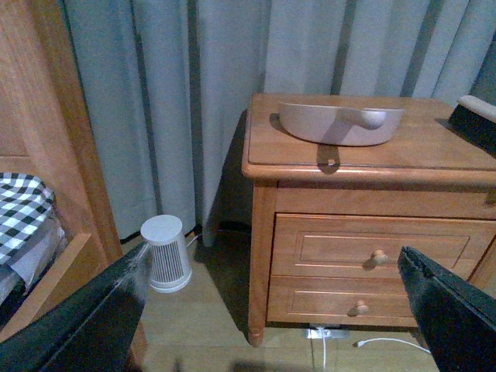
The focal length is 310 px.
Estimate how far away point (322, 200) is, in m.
0.494
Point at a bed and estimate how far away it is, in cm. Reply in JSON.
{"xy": [23, 209], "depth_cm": 34.2}
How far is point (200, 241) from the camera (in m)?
1.022
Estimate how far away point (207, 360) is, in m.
0.685
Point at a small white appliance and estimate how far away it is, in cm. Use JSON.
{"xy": [165, 253], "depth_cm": 79.2}
